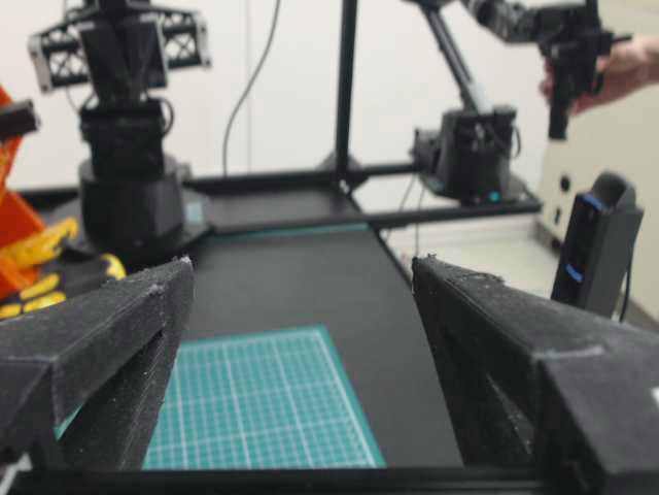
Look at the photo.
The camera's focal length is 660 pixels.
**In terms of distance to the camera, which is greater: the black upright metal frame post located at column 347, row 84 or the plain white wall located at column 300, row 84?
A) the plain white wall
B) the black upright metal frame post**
A)

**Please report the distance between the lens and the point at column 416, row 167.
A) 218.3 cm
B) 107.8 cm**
B)

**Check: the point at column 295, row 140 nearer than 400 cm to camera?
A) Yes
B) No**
A)

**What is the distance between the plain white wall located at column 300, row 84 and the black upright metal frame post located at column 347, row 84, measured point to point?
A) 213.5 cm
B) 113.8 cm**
B)

